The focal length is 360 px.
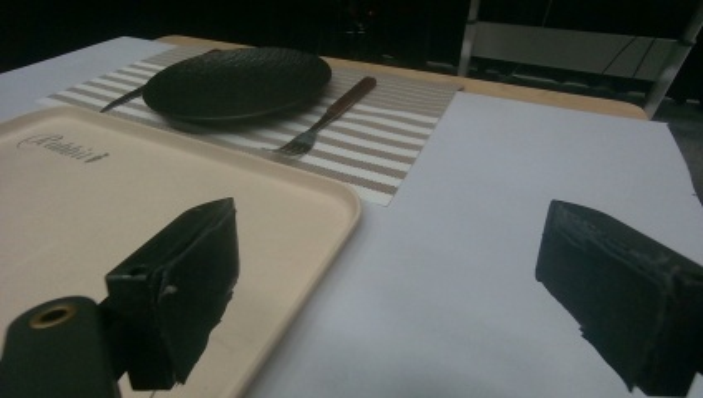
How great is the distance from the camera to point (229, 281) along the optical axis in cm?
8.4

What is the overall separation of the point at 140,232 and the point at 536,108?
0.393 metres

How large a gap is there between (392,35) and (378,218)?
1855 millimetres

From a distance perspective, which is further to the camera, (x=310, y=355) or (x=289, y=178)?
(x=289, y=178)

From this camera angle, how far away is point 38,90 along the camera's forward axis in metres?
0.453

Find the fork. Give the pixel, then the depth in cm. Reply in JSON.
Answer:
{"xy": [324, 121], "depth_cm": 36.5}

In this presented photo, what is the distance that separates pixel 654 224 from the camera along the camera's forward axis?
0.249 meters

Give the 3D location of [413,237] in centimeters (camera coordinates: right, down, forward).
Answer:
(4.2, 2.7, 24.4)

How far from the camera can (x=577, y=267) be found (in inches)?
3.11

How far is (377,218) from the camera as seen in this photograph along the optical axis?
0.851ft

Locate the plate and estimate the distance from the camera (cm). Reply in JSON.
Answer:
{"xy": [236, 80], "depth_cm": 44.0}

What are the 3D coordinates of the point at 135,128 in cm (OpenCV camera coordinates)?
(-21.0, -6.8, 34.9)

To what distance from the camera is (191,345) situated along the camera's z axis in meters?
0.070

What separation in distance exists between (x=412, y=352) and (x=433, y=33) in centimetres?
171.5

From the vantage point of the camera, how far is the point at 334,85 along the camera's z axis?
445 mm

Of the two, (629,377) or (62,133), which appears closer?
(629,377)

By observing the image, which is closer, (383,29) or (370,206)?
(370,206)

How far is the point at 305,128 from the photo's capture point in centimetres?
36.2

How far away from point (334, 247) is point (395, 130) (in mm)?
177
